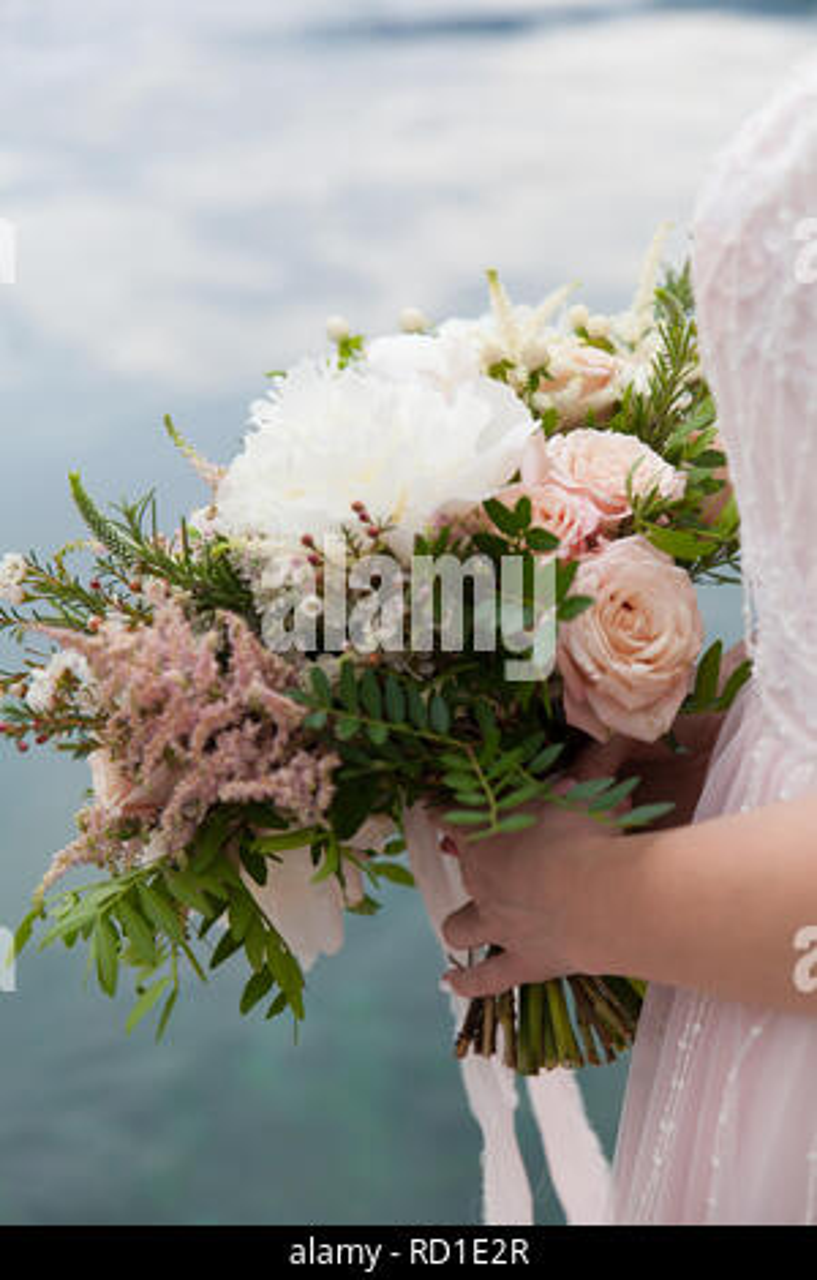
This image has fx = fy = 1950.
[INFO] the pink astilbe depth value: 0.774 m.
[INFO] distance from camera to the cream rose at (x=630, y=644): 0.780 m.
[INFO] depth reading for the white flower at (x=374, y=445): 0.776 m.
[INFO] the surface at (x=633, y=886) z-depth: 0.750 m.
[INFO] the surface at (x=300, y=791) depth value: 0.753 m.
